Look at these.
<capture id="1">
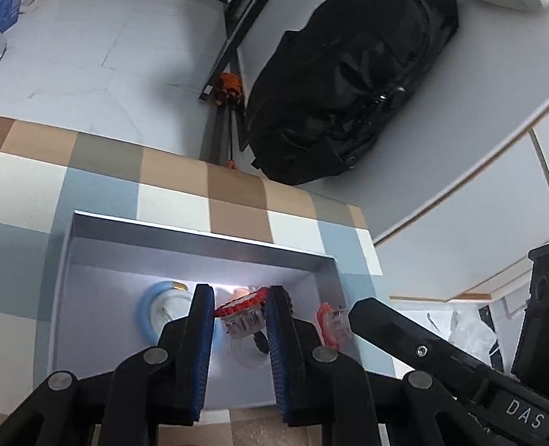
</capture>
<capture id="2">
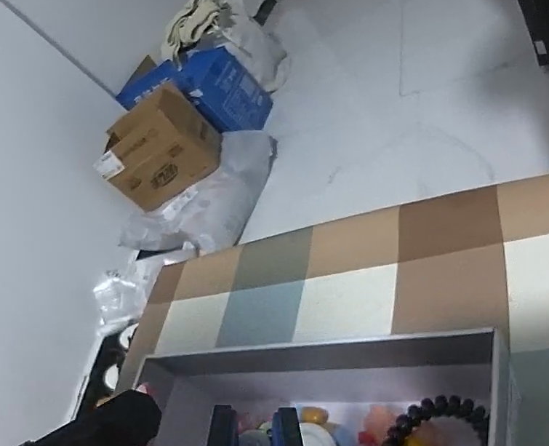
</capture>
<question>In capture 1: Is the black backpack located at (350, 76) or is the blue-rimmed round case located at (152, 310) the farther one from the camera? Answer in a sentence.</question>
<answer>It would be the black backpack.</answer>
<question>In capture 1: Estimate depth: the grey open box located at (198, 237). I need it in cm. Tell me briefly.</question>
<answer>17.6 centimeters, roughly.</answer>
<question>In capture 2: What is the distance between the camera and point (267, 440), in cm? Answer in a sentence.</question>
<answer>Point (267, 440) sits about 11.1 centimeters away.</answer>
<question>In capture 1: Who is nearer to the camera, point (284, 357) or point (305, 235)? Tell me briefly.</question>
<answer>Point (284, 357).</answer>
